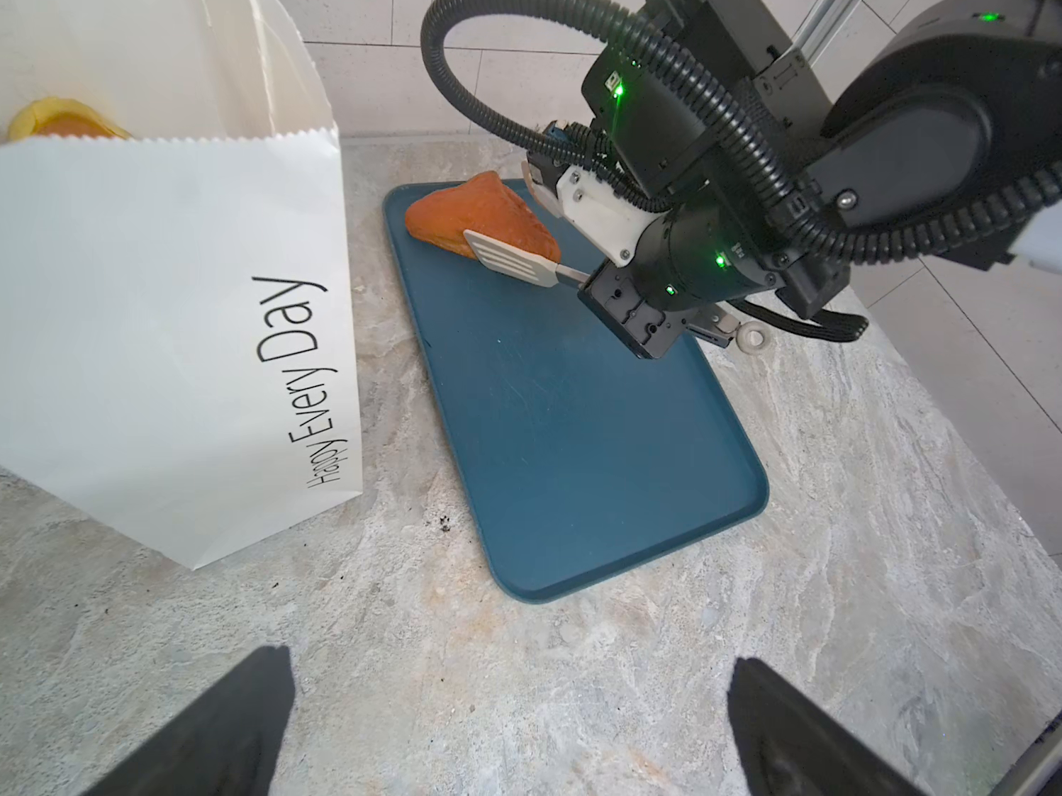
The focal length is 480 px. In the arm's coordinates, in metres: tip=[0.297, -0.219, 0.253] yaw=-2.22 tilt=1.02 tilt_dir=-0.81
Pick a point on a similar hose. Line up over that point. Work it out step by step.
Similar hose: pixel (1024, 198)
Where the gripper would land: (406, 690)
Gap right in the image ≈ 0.134 m
Gap up in the image ≈ 0.108 m
Image right, in the arm's axes = (cos(yaw), sin(yaw)) = (cos(-2.22), sin(-2.22)) = (-0.605, -0.797)
Image up, in the arm's axes = (-sin(yaw), cos(yaw)) = (0.797, -0.605)
Move = gap right × image right + gap up × image up = 0.134 × (-0.605, -0.797) + 0.108 × (0.797, -0.605) = (0.005, -0.172) m
Goal = tip + move = (0.297, -0.219) + (0.005, -0.172) = (0.302, -0.391) m
Length of the move = √(0.005² + (-0.172)²) = 0.172 m
Lined up before moving (within 0.02 m)? 0.172 ≥ 0.02, so no
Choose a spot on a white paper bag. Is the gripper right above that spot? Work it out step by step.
White paper bag: pixel (103, 295)
Where the gripper would land: (406, 690)
Gap right in the image ≈ -0.101 m
Gap up in the image ≈ 0.077 m
Image right, in the arm's axes = (cos(yaw), sin(yaw)) = (cos(-2.22), sin(-2.22)) = (-0.605, -0.797)
Image up, in the arm's axes = (-sin(yaw), cos(yaw)) = (0.797, -0.605)
Move = gap right × image right + gap up × image up = -0.101 × (-0.605, -0.797) + 0.077 × (0.797, -0.605) = (0.122, 0.034) m
Goal = tip + move = (0.297, -0.219) + (0.122, 0.034) = (0.419, -0.185) m
Length of the move = √(0.122² + 0.034²) = 0.127 m
Lined up (within 0.02 m)? 0.127 ≥ 0.02, so no
